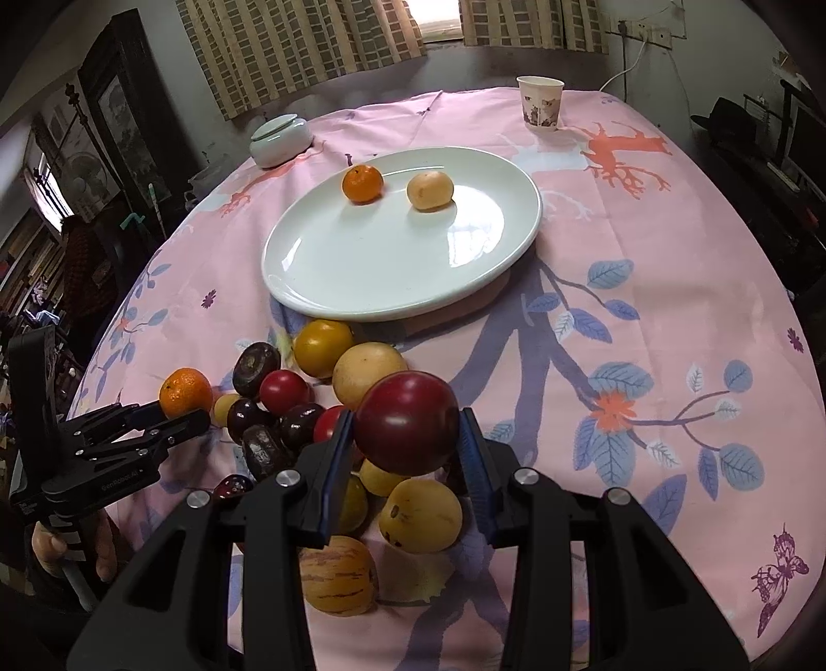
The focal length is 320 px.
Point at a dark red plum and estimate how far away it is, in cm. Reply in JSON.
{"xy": [407, 424], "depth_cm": 10.2}
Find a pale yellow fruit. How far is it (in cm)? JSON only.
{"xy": [430, 190], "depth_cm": 27.1}
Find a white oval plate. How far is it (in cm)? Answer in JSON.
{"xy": [362, 269], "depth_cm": 26.3}
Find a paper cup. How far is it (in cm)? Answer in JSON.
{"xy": [540, 104], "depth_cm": 33.7}
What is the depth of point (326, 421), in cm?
15.4
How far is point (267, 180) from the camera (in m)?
0.50
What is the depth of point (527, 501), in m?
0.07
